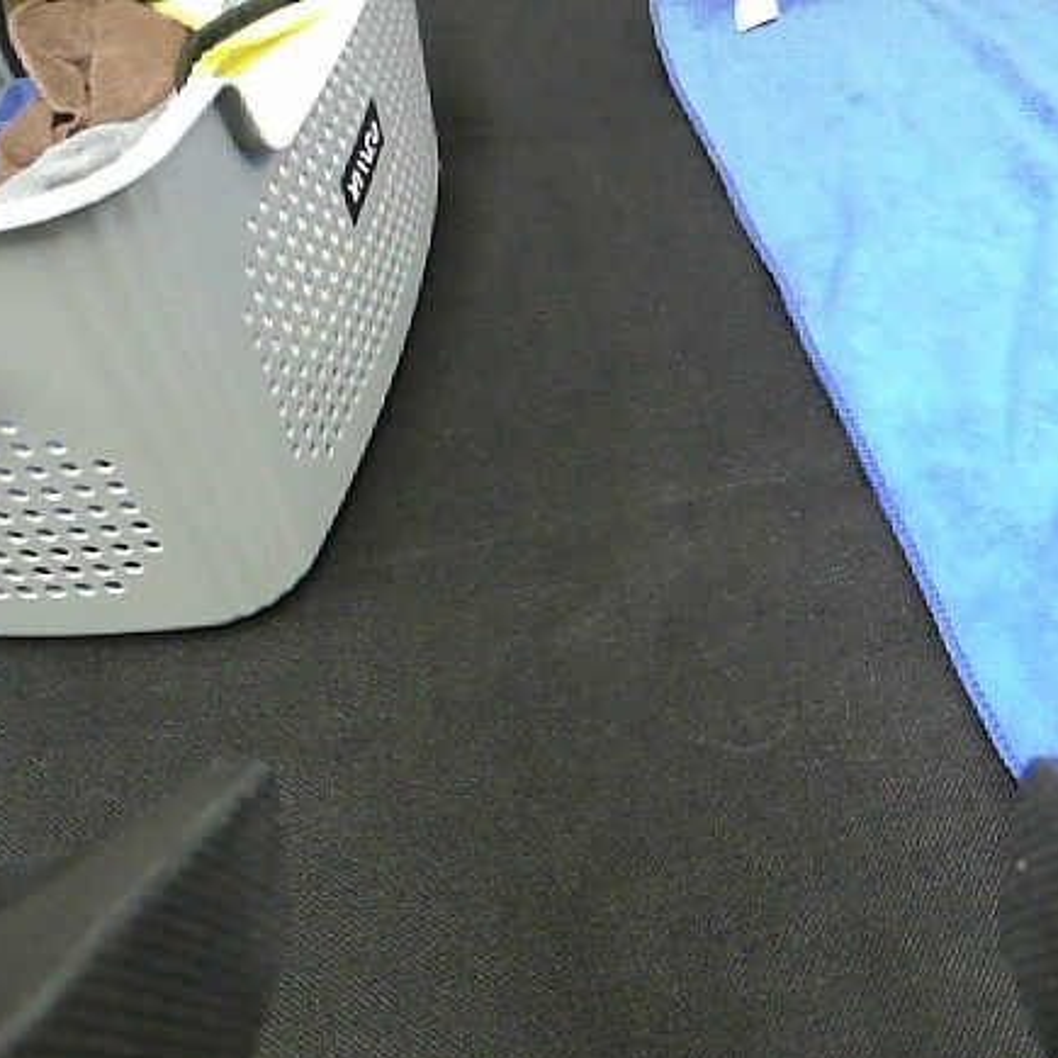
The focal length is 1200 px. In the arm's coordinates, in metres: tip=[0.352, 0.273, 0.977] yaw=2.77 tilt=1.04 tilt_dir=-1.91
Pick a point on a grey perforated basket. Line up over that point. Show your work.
Grey perforated basket: at (159, 341)
Spot straight below the gripper: below the picture
Error right in the picture ≈ -0.143 m
Error up in the picture ≈ 0.209 m
Picture right, in the arm's axes = (cos(yaw), sin(yaw)) = (cos(2.77), sin(2.77)) = (-0.932, 0.363)
Picture up, in the arm's axes = (-sin(yaw), cos(yaw)) = (-0.363, -0.932)
Move = error right × picture right + error up × picture up = -0.143 × (-0.932, 0.363) + 0.209 × (-0.363, -0.932) = (0.057, -0.247) m
New position = tip + move = (0.352, 0.273) + (0.057, -0.247) = (0.409, 0.026) m
Length of the move = √(0.057² + (-0.247)²) = 0.253 m
Lined up before moving (within 0.02 m)? 0.253 ≥ 0.02, so no
